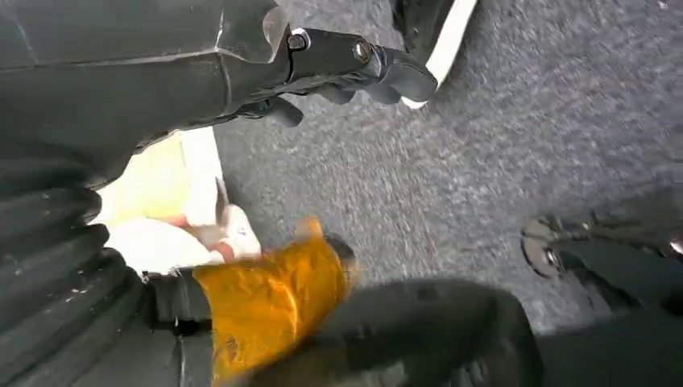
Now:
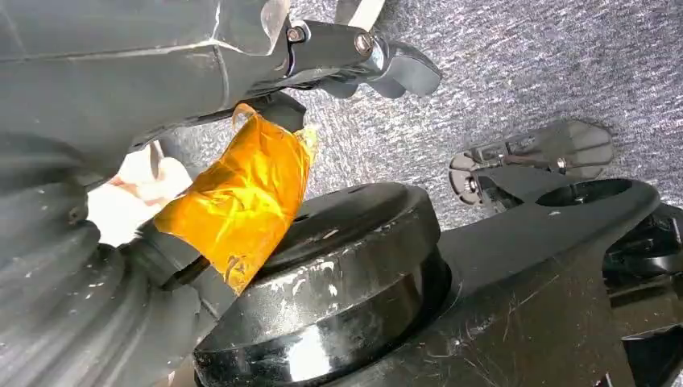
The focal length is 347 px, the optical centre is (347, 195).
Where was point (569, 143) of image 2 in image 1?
[676, 215]
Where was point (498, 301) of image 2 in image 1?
out of view
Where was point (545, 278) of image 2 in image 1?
out of view
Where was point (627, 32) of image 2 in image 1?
out of view
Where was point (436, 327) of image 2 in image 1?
out of view
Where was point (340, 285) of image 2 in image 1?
out of view
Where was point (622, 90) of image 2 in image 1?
out of view
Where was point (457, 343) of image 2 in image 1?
out of view
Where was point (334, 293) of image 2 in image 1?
out of view
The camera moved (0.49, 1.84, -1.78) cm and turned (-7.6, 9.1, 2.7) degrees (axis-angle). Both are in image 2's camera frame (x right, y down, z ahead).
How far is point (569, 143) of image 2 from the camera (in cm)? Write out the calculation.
Match in image 1: (676, 215)
Lens distortion: small
With the camera's turn undone = (676, 215) rotated by (7.6, -9.1, -2.7) degrees = (585, 157)
Parallax in x = 585 - 569 = 16 px
Pixels from centre = 585 - 347 = 238 px
Depth = (focal length * move right - pixels from centre * move ahead) / parallax = (347 * 0.49 - 238 * (-1.78)) / 16 = (170.03 - (-423.64)) / 16 = 593.67 / 16 = 37.1 cm
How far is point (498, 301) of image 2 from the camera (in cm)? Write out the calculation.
Match in image 1: out of view, so can't triangulate
Estimated depth ≈ 9.8 cm
